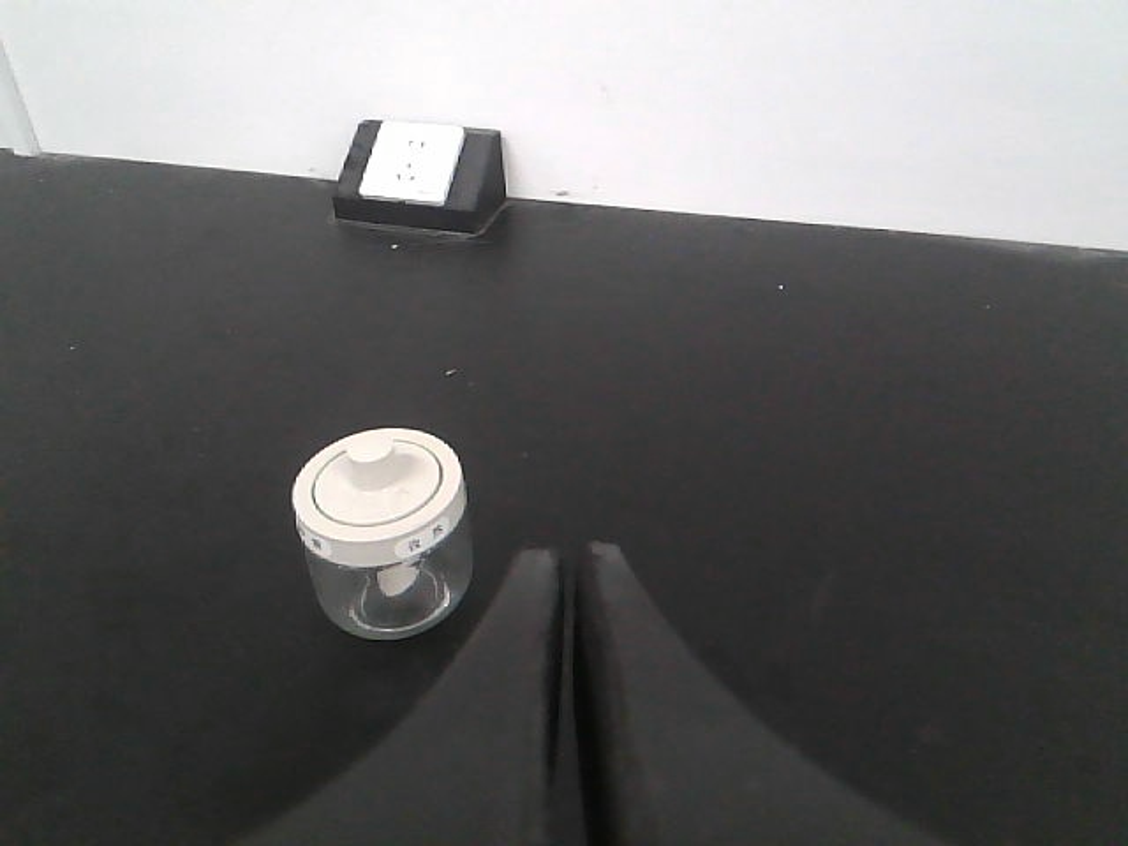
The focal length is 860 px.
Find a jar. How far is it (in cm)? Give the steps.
Pixel: (381, 494)
Opposite edges: (368, 430), (402, 637)
Span in the image = sqrt((402 - 368)^2 + (637 - 430)^2) = 210 px
Actual span ≈ 10.3 cm
Depth = focal length * actual span / span in the image = 860 * 10.3 / 210 = 42.2 cm
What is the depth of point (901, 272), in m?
0.726
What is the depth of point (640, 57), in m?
0.762
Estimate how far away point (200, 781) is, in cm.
38.0
